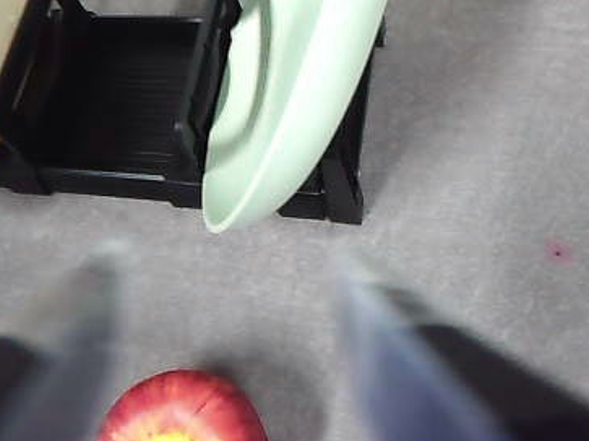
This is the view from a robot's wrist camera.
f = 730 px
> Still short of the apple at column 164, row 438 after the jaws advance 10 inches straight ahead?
No.
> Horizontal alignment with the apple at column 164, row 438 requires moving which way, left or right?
Left.
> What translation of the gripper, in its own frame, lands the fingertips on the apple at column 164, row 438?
1.0 inches to the left, 5.7 inches down and 4.3 inches forward.
